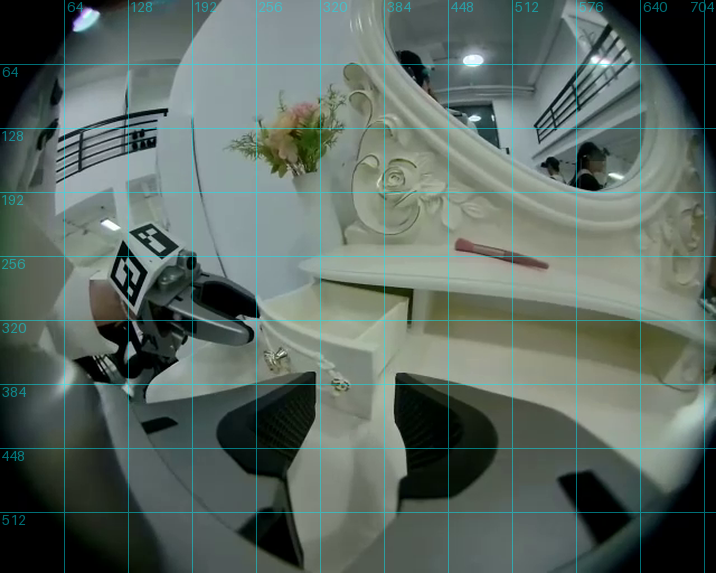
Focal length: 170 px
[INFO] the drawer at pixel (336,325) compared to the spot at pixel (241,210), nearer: The drawer at pixel (336,325).
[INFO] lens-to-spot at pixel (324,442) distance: 10.9 centimetres.
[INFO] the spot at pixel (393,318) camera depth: 16.7 centimetres.
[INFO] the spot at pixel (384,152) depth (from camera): 21.5 centimetres.
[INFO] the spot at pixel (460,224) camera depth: 20.6 centimetres.
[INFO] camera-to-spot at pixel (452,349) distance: 17.7 centimetres.
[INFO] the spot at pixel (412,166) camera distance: 19.5 centimetres.
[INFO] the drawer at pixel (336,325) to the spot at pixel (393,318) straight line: 9.9 centimetres.
